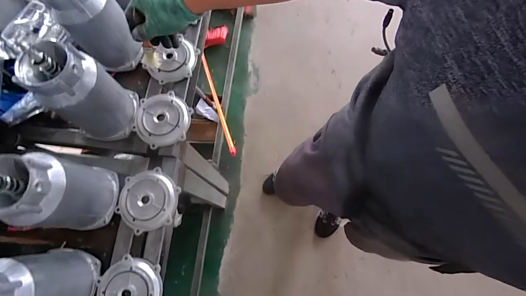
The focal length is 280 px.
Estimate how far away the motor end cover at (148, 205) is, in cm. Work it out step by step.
Endpoints: (148, 170), (148, 231)
Real size: about 13.2 cm
Size in the image = 231 - 170 = 61 px
Distance = focal length * real size / size in the image = 280 * 13.2 / 61 = 60.6 cm
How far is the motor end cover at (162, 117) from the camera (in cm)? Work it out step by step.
Endpoints: (162, 93), (162, 146)
Real size: about 12.3 cm
Size in the image = 146 - 93 = 53 px
Distance = focal length * real size / size in the image = 280 * 12.3 / 53 = 65.0 cm
